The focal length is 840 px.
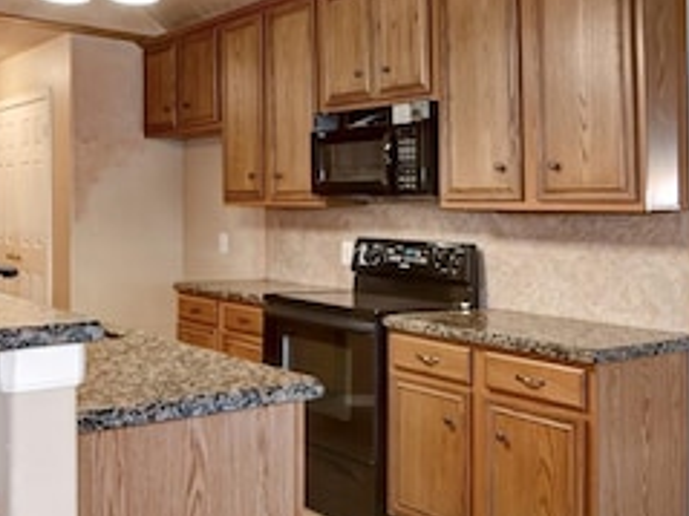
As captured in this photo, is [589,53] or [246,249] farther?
[246,249]

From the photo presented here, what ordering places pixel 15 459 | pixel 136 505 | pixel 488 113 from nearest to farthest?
1. pixel 15 459
2. pixel 136 505
3. pixel 488 113

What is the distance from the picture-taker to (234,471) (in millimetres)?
1858

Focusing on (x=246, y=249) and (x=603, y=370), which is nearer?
(x=603, y=370)

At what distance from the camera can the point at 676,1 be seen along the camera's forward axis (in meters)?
2.96

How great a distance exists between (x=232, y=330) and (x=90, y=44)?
88.5 inches

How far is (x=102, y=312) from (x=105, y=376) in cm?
369

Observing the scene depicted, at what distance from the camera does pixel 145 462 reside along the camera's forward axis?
1718mm

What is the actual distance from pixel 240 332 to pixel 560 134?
75.2 inches

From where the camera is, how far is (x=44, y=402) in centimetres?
146

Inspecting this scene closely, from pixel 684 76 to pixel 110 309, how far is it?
373cm

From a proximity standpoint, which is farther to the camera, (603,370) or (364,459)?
(364,459)

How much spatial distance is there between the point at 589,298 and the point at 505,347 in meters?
0.59

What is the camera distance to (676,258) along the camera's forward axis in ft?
10.2

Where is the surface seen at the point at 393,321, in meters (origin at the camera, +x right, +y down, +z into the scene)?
(0.17, 0.24, 3.30)

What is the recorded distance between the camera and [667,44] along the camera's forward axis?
293 centimetres

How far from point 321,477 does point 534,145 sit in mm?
1642

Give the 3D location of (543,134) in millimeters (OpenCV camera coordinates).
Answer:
(711, -460, 3109)

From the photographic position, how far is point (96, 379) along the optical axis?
6.04 ft

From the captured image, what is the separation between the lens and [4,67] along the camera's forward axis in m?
6.16

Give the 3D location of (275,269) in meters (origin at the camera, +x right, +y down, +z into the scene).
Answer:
(-0.42, 0.06, 4.94)

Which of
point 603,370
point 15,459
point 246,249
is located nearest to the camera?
point 15,459

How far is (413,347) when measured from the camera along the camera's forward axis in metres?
3.25
